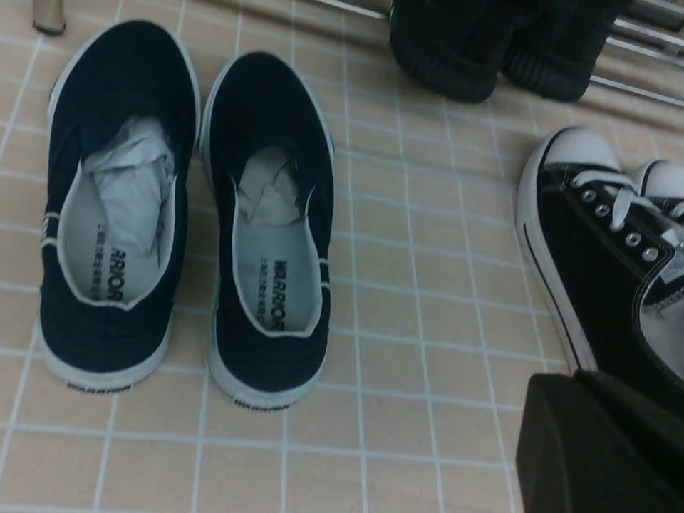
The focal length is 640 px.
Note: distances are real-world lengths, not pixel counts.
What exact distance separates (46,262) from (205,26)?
0.319m

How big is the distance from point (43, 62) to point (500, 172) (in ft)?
1.288

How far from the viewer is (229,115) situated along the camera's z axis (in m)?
0.443

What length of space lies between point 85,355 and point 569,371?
1.133ft

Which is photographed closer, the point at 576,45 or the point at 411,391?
the point at 411,391

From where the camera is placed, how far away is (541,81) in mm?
536

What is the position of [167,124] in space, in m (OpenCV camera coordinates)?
(-0.110, -0.083, 0.403)

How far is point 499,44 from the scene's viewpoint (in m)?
0.482

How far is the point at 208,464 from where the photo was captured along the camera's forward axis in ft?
1.188

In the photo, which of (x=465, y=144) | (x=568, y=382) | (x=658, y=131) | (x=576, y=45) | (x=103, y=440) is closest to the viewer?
(x=568, y=382)

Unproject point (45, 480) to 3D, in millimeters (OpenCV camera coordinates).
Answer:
(-154, 117, 330)

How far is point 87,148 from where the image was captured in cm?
37.6

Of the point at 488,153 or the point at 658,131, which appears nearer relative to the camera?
the point at 488,153

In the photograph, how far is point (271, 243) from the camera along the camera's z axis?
0.406 meters

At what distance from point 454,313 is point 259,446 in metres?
0.185

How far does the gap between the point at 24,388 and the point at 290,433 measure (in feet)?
0.503

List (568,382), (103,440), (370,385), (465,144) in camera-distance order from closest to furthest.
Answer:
(568,382)
(103,440)
(370,385)
(465,144)

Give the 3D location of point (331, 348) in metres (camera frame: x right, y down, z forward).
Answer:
(-0.007, 0.062, 0.432)

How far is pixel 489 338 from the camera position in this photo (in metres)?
0.483

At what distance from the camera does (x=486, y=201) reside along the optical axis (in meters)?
0.566

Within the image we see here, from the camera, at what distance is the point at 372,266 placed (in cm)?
48.5

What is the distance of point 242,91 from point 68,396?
231 mm

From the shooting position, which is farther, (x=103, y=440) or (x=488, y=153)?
(x=488, y=153)
